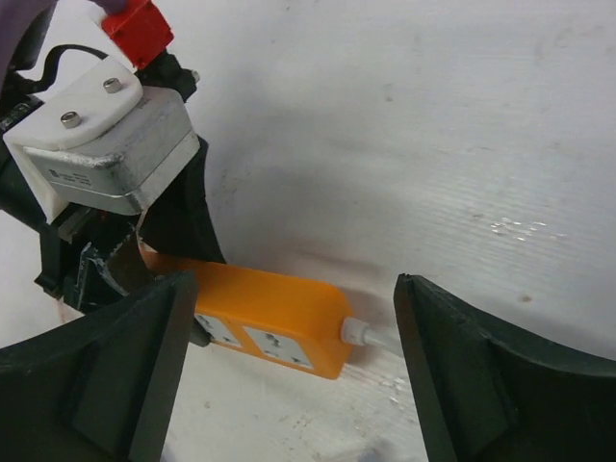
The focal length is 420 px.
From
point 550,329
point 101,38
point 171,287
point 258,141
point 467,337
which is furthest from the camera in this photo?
point 101,38

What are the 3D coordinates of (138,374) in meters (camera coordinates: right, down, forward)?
(-0.041, 0.035, 0.100)

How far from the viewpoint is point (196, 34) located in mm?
339

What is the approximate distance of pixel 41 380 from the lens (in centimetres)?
6.4

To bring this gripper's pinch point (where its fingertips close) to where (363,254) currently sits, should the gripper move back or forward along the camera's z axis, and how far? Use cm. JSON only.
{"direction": "forward", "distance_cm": 9.6}

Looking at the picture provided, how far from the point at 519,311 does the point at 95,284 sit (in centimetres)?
20.6

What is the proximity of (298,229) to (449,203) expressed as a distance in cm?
9.5

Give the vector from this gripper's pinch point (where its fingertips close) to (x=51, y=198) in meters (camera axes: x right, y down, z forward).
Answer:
(-0.093, -0.030, 0.008)

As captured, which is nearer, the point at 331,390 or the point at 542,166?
the point at 542,166

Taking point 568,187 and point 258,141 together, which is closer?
point 568,187

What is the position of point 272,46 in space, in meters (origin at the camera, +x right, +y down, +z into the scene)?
(-0.025, -0.131, 0.296)

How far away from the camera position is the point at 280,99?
288mm

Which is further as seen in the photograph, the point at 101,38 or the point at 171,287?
the point at 101,38

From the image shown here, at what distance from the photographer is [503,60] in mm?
214

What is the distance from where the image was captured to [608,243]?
0.184 m

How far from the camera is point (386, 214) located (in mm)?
240

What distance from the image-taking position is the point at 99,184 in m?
0.133

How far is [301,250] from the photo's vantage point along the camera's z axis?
26.7 cm

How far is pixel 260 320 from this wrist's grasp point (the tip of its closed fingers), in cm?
7.0

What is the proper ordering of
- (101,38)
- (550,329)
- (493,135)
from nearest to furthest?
(550,329), (493,135), (101,38)

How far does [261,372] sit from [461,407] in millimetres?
203

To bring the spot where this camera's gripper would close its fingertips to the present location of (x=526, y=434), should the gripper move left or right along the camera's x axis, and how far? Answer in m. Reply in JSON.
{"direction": "right", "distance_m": 0.039}

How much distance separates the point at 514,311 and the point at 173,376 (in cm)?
15.9

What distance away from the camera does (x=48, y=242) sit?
183 mm

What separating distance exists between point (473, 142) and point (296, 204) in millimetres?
112

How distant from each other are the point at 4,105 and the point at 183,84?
10.3cm

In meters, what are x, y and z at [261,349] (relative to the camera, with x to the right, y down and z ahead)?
(-0.026, 0.067, 0.235)
